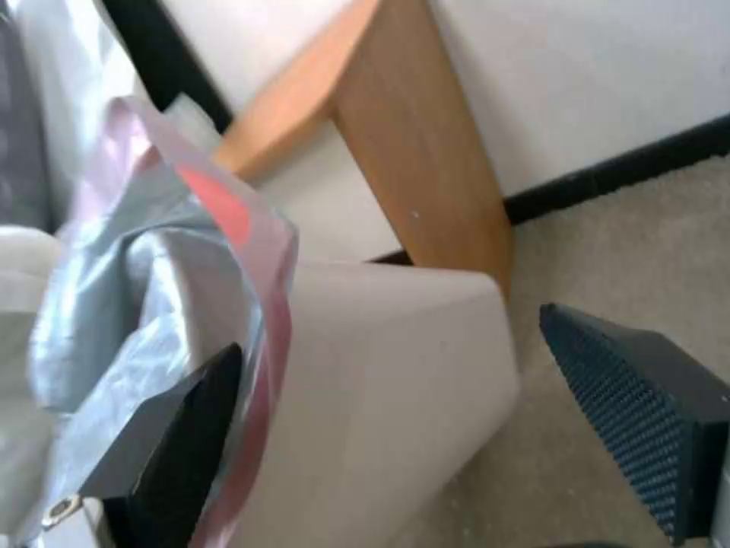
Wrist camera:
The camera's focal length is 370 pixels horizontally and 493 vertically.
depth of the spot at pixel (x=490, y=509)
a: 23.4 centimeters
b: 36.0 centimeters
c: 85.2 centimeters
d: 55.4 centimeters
d
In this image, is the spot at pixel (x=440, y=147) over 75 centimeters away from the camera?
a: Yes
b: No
b
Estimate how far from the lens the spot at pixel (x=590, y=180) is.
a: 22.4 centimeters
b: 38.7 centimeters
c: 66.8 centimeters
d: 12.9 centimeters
c
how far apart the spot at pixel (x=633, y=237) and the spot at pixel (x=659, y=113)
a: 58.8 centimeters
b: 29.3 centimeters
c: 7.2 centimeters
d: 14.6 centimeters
d
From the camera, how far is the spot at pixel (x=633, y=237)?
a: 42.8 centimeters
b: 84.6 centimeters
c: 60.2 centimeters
c
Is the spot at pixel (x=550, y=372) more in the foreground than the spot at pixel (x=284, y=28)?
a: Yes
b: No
a
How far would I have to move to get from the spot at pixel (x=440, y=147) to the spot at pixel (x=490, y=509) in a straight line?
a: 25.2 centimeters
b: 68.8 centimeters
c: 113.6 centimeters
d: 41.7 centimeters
d
